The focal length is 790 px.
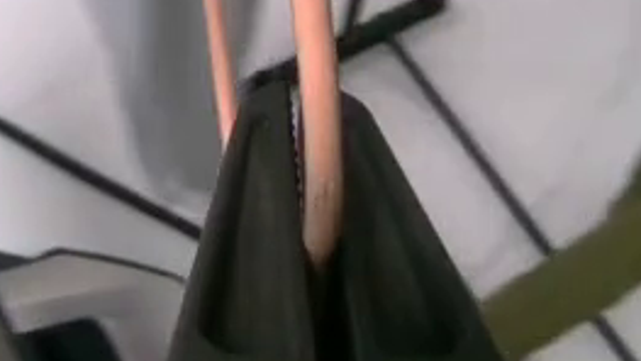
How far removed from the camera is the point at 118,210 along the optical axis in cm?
115.2

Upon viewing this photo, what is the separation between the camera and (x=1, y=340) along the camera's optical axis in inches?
15.51

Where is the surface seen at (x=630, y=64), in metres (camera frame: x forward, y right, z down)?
(1.349, 0.502, -0.194)

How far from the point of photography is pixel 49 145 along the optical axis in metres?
1.171

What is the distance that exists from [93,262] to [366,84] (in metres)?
0.573

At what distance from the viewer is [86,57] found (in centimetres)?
123.8

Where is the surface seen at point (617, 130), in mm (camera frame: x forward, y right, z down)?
(1301, 463, -83)

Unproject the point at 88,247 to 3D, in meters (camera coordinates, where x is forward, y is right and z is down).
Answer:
(1.124, -0.338, 0.096)

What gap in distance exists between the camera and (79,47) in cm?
124.4

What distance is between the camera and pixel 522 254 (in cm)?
120.6

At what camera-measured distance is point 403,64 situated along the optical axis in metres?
1.297

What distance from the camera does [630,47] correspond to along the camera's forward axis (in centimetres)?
136.1

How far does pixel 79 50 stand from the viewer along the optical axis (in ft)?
4.082

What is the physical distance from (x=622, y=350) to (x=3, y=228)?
90.2cm

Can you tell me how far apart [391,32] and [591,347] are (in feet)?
1.839
